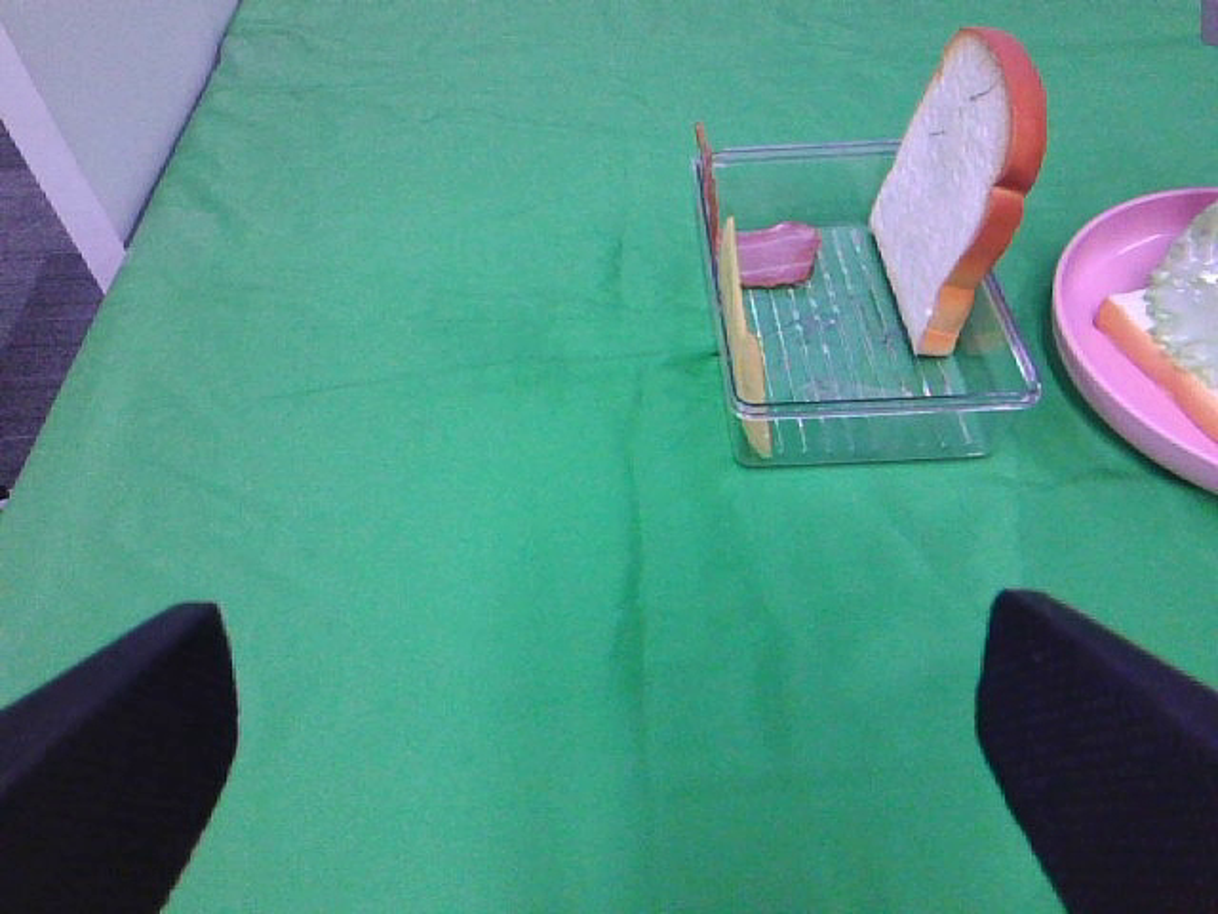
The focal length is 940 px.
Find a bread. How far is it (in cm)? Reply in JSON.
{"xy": [948, 200], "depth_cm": 44.6}
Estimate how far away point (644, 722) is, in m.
0.364
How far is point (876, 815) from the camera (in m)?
0.340
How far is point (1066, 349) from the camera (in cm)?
45.9
